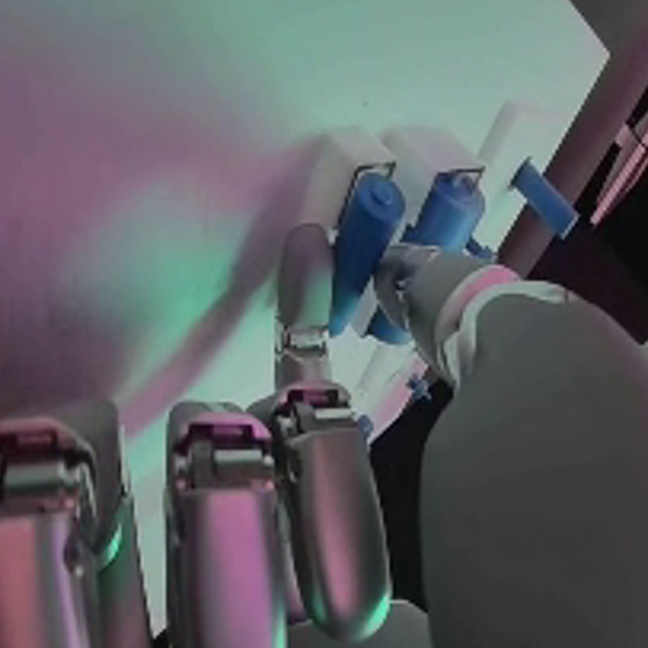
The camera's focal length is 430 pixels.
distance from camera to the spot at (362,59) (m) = 0.110
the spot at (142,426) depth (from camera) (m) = 0.136
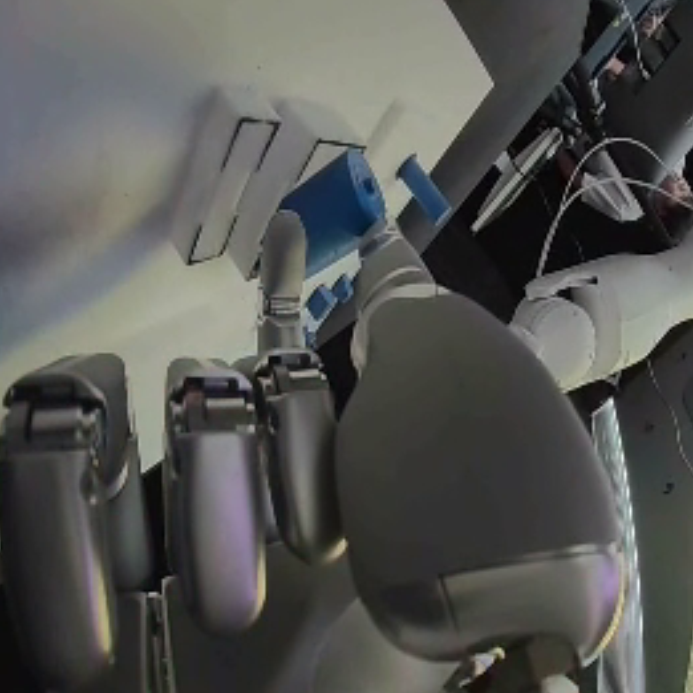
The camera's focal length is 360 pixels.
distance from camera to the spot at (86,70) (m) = 0.062
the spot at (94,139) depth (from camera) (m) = 0.076
